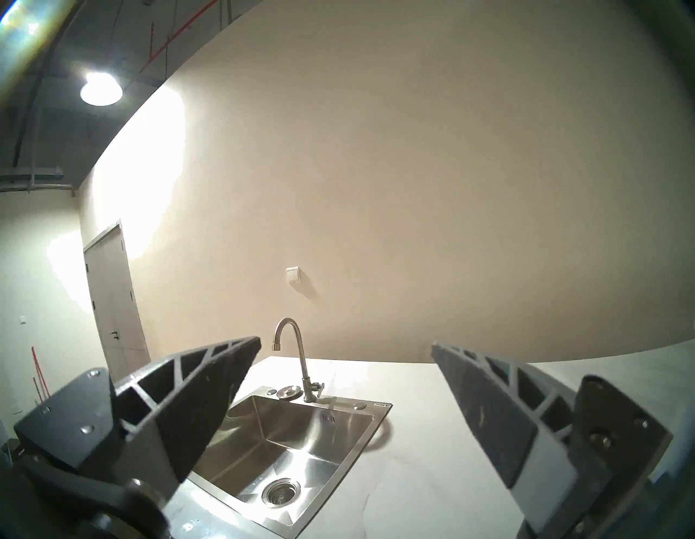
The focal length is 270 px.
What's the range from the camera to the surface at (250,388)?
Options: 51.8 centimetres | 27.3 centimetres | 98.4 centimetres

98.4 centimetres

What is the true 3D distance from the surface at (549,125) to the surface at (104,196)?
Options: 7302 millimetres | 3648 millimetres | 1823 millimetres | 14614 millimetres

3648 millimetres

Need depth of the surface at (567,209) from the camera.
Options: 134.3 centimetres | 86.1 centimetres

86.1 centimetres

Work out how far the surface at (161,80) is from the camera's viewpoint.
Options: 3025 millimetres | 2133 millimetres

3025 millimetres

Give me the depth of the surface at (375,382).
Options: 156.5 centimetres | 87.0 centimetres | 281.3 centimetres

87.0 centimetres

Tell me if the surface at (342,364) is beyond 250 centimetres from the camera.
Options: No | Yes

No

